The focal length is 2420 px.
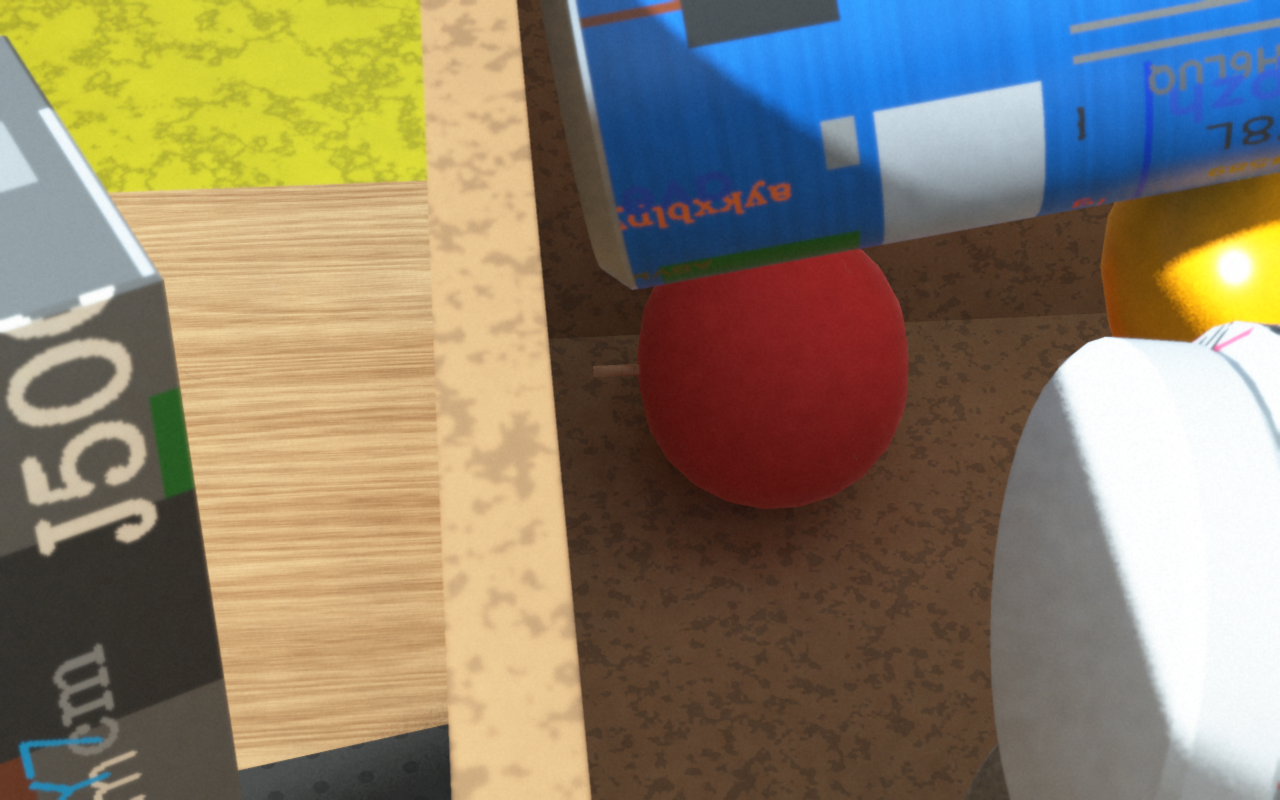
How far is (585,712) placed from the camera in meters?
0.500

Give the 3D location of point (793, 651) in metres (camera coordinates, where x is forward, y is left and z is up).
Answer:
(0.514, -0.033, -0.053)

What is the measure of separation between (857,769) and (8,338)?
0.813 ft

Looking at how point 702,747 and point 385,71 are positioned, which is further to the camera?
point 385,71

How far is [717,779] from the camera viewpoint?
1.601 feet

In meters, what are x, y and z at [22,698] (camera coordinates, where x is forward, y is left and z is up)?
(0.328, 0.084, -0.040)

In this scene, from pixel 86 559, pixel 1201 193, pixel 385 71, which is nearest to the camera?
pixel 86 559

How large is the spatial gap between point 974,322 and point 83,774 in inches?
12.07

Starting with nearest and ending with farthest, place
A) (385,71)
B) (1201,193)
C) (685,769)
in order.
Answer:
(1201,193) < (685,769) < (385,71)

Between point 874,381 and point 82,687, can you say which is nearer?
point 82,687

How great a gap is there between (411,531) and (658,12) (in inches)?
9.32

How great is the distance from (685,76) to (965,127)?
40mm

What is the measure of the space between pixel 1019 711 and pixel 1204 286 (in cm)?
8.0

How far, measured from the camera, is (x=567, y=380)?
57.6 cm

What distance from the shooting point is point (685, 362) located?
0.509 m

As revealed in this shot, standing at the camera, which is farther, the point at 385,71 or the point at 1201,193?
the point at 385,71

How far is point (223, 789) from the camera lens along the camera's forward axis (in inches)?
14.20

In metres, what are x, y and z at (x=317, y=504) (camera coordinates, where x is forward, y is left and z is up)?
(0.548, 0.073, -0.024)

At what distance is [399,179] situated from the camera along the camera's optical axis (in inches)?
82.92

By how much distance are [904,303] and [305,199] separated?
0.160 metres

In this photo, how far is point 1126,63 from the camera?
330 millimetres

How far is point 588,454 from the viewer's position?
55.7 cm

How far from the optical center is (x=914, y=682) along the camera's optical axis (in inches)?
19.99
